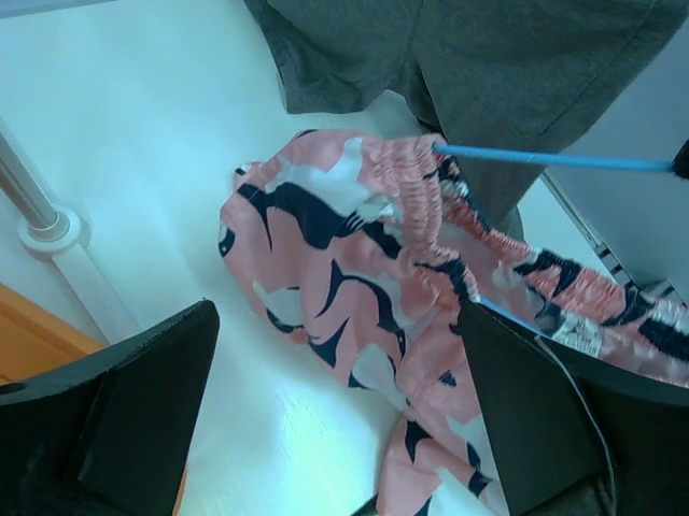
Give me the range from the camera to pixel (x=241, y=154). [m]
Answer: 0.530
Find the distance between pixel (x=180, y=257) and pixel (x=553, y=31). [m]
Answer: 0.411
Could you estimate how far pixel (x=86, y=163) is from the camera (m)?
Answer: 0.474
Compute the depth of pixel (x=180, y=257) in camera coordinates. [m]
Answer: 0.463
For this image, determine the depth of pixel (x=553, y=31). [m]
Answer: 0.321
How far does the camera sit from pixel (x=309, y=368) (m)?
Answer: 0.456
How far is pixel (x=99, y=256) from pixel (x=309, y=368) (m)?
Answer: 0.253
